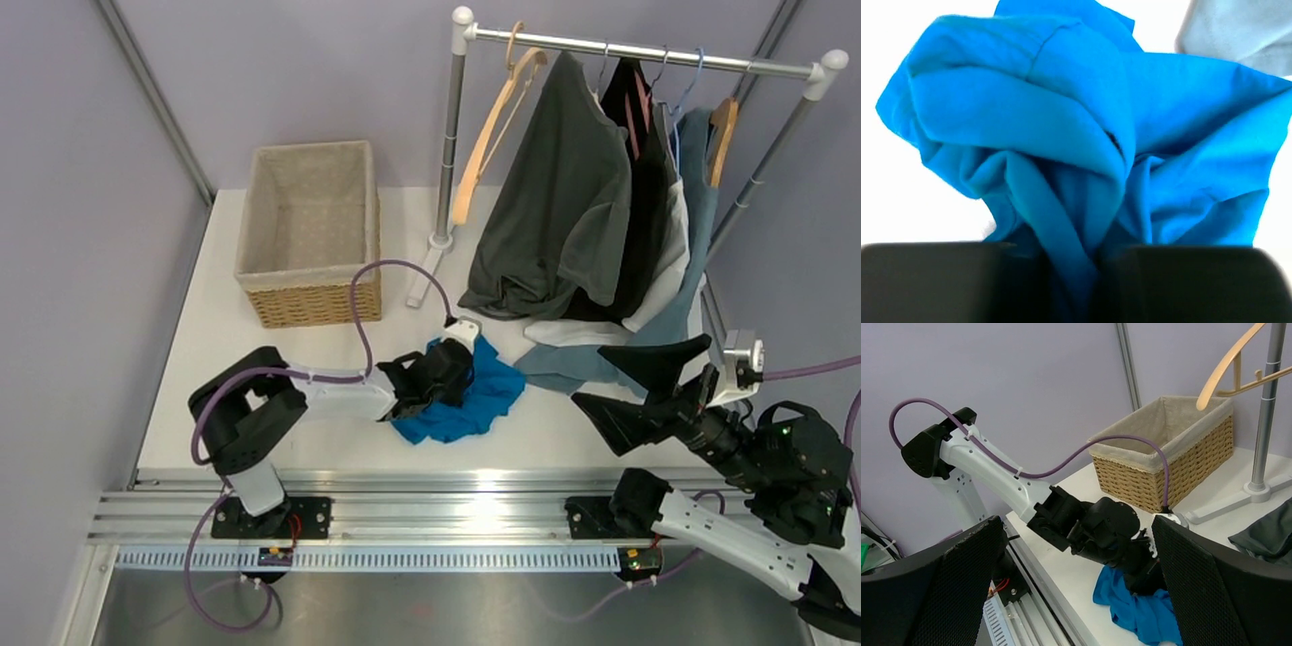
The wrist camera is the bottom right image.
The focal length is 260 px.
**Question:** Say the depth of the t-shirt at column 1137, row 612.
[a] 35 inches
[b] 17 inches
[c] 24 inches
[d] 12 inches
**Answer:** b

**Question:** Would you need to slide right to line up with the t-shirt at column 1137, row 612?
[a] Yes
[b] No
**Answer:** a

